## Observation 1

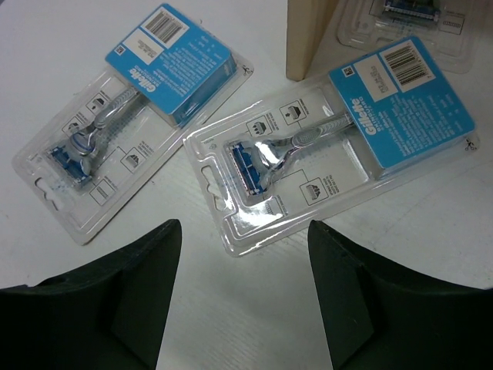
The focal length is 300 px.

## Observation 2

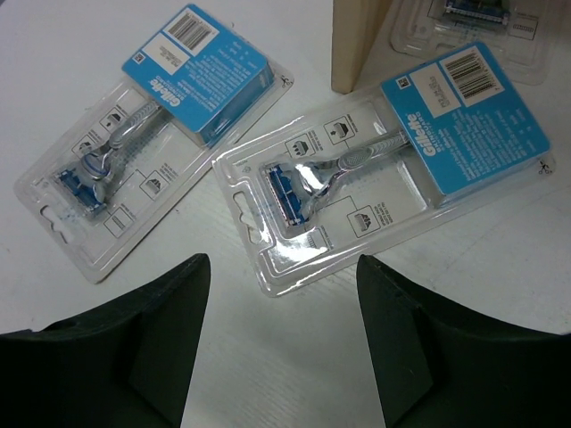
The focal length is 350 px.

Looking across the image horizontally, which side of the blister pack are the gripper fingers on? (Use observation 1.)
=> Left
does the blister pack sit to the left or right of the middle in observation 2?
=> Right
